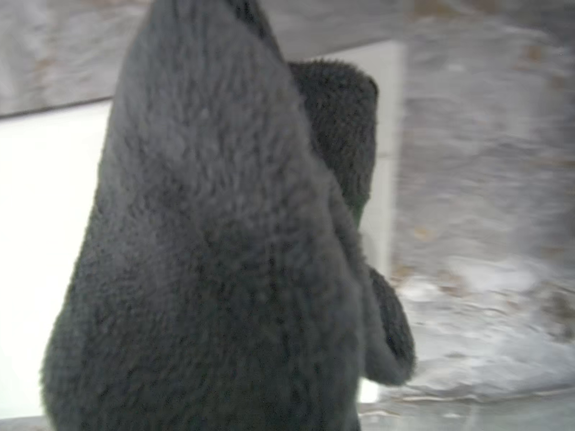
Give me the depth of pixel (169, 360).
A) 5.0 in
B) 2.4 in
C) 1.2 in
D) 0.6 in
B)
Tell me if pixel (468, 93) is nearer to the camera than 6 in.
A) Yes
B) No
A)
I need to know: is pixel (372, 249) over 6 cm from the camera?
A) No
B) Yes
B)
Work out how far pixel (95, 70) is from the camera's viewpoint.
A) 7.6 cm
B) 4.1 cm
A)
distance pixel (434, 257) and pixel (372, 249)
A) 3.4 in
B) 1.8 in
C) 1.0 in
C)
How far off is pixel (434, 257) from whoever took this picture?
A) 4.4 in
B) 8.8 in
A)
